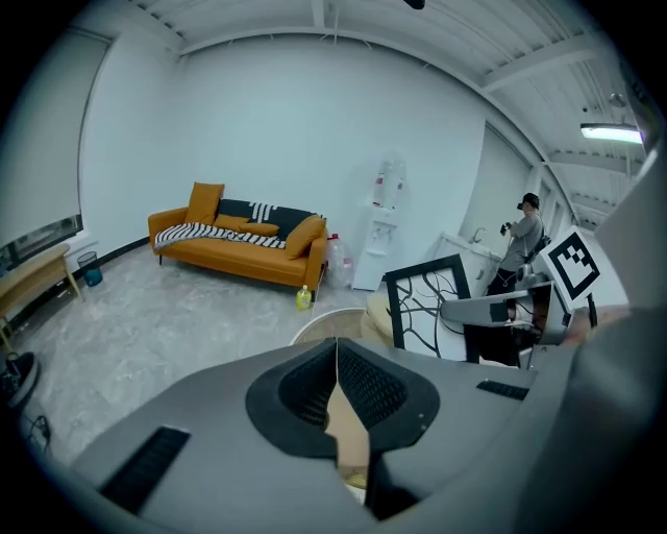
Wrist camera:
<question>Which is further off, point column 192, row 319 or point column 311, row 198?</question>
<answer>point column 311, row 198</answer>
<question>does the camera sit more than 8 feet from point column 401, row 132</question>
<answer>Nope</answer>
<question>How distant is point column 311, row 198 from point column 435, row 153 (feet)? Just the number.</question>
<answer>4.9</answer>
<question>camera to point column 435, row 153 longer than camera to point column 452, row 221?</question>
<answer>Nope</answer>
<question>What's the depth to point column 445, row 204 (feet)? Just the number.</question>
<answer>5.4</answer>
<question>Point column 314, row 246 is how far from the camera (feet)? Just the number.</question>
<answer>3.6</answer>
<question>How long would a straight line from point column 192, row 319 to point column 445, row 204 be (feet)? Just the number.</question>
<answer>8.9</answer>
